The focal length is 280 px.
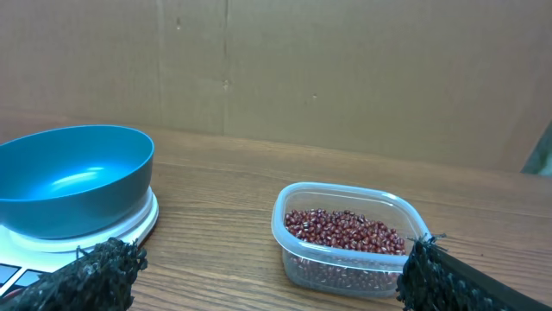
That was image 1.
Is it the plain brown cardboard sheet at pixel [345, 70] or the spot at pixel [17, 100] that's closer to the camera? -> plain brown cardboard sheet at pixel [345, 70]
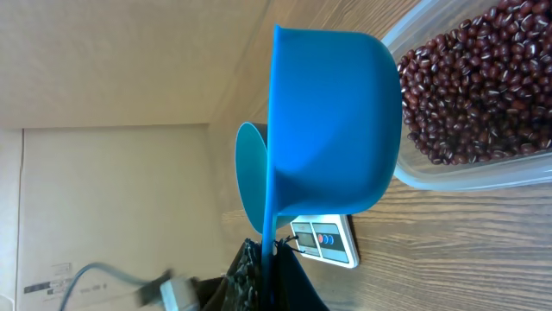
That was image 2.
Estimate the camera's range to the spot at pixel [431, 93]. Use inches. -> 7.8
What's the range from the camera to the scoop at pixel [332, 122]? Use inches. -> 3.1
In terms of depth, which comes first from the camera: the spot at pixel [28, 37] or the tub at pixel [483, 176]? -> tub at pixel [483, 176]
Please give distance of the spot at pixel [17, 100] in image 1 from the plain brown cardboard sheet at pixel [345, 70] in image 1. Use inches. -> 30.3
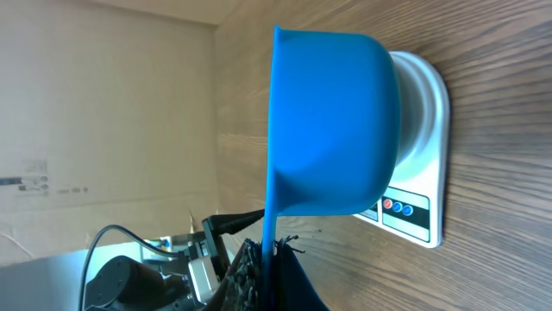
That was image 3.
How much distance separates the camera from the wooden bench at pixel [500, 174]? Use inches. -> 10.1
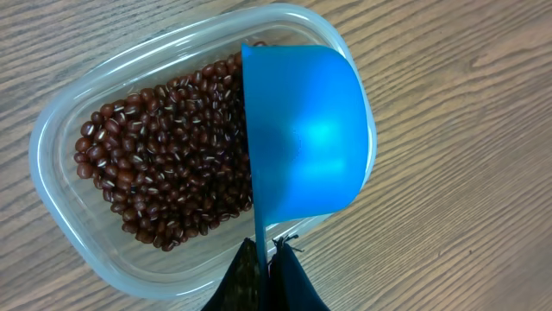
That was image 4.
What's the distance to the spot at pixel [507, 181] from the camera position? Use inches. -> 11.8
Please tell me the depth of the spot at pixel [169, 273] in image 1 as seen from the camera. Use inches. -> 11.6
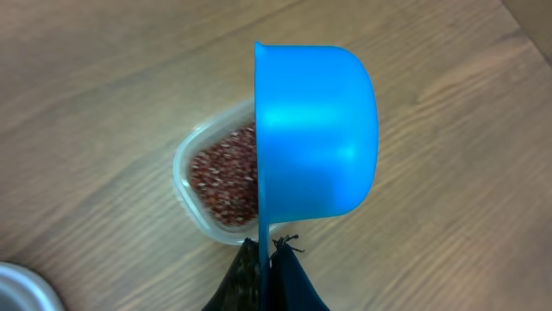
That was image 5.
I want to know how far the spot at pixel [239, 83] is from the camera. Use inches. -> 13.7
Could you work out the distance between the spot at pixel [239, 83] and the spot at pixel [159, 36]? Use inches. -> 4.4
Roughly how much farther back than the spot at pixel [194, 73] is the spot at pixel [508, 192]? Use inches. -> 2.1
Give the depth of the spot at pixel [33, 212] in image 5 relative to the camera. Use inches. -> 11.0
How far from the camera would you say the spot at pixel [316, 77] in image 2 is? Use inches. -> 3.1
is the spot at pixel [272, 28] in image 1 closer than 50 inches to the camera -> yes
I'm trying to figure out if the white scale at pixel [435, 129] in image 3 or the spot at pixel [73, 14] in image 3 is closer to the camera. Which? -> white scale at pixel [435, 129] in image 3
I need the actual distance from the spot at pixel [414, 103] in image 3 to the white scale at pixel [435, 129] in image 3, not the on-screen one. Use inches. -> 1.5
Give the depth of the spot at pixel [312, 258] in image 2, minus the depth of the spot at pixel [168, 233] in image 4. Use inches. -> 12.7
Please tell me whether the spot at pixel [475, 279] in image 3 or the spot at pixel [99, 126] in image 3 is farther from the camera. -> spot at pixel [99, 126] in image 3
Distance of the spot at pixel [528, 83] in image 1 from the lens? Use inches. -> 20.4
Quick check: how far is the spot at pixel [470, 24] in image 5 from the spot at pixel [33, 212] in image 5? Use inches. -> 25.1
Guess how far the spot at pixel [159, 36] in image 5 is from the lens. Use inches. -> 13.5
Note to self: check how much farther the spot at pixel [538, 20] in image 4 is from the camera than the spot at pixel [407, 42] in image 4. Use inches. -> 1.6
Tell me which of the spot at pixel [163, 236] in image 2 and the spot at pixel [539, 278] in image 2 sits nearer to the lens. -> spot at pixel [539, 278] in image 2
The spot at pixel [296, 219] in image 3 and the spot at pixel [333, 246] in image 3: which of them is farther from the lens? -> spot at pixel [296, 219] in image 3
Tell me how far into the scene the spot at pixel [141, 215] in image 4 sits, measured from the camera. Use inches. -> 6.1
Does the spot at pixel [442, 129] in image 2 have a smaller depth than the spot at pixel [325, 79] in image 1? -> yes
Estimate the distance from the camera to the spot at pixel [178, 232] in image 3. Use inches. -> 42.1
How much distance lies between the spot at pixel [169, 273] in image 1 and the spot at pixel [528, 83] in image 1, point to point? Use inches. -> 26.7
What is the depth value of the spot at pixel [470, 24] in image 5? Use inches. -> 17.4
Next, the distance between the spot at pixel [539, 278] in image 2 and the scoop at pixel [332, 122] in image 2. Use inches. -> 8.8
